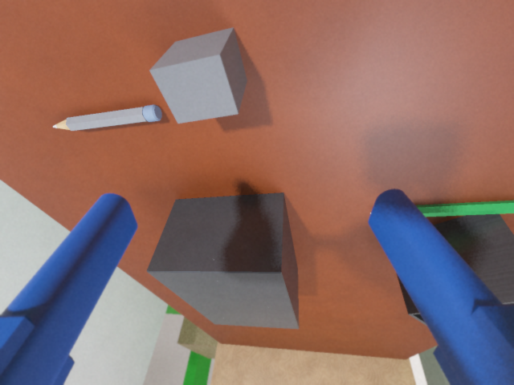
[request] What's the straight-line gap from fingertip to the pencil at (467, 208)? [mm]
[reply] 198 millimeters
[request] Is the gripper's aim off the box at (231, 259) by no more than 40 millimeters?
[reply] no
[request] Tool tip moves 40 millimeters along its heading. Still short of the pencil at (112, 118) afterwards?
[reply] yes
